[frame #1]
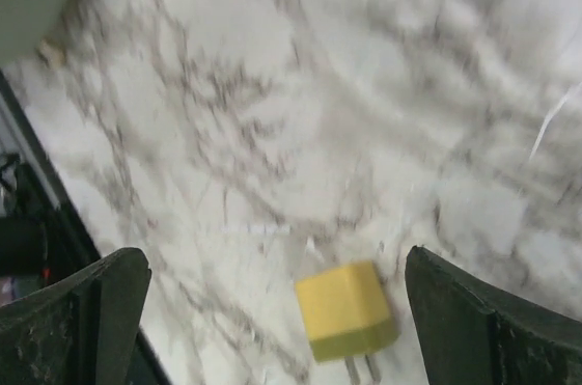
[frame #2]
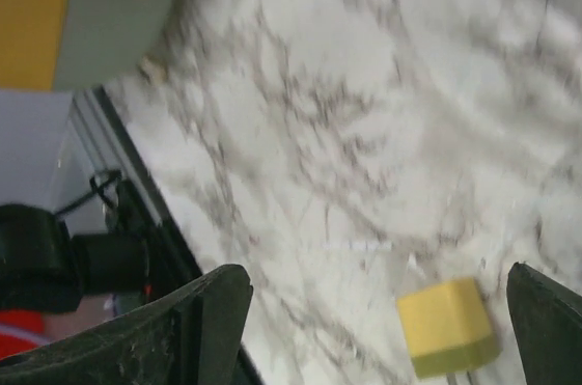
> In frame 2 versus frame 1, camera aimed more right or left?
left
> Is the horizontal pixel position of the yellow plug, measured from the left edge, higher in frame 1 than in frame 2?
no
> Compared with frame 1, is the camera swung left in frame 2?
yes
